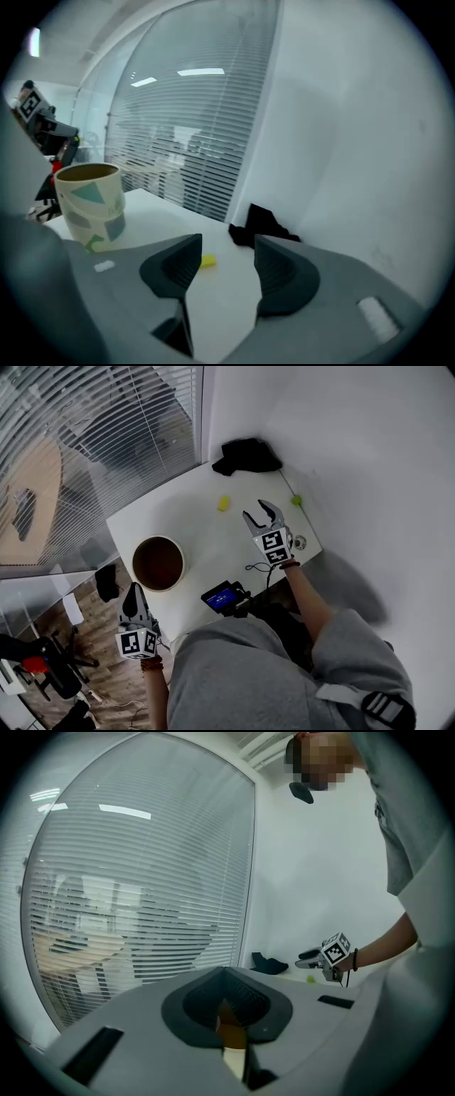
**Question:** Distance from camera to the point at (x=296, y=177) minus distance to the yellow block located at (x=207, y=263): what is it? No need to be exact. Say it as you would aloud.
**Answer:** eleven centimetres

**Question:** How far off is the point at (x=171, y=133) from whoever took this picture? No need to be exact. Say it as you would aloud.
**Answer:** forty-seven centimetres

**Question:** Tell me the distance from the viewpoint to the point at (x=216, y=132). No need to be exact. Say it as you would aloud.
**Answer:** forty-five centimetres

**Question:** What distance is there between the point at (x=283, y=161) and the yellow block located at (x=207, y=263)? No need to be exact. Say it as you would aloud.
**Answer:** thirty-seven centimetres

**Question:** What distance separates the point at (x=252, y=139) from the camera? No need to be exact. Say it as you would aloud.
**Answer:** thirty-six centimetres

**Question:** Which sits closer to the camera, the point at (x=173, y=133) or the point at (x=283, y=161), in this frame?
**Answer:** the point at (x=283, y=161)

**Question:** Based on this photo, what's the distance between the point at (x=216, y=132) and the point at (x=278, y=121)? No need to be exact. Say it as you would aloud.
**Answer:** twenty-six centimetres

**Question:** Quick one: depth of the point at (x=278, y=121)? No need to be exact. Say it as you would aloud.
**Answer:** thirty-two centimetres

